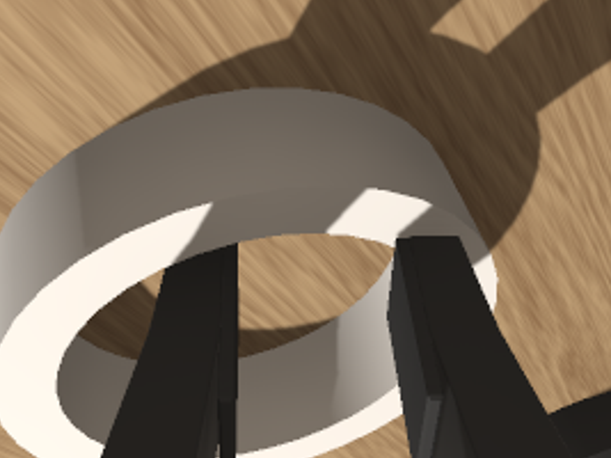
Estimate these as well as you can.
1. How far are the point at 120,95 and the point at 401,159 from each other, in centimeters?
My estimate is 5.0 centimeters.
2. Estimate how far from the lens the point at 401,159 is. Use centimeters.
Maybe 15.0 centimeters.
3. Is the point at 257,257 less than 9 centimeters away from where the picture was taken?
No.
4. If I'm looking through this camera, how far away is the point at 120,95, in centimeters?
Approximately 14.1 centimeters.
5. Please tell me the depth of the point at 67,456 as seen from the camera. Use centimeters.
Looks like 17.9 centimeters.
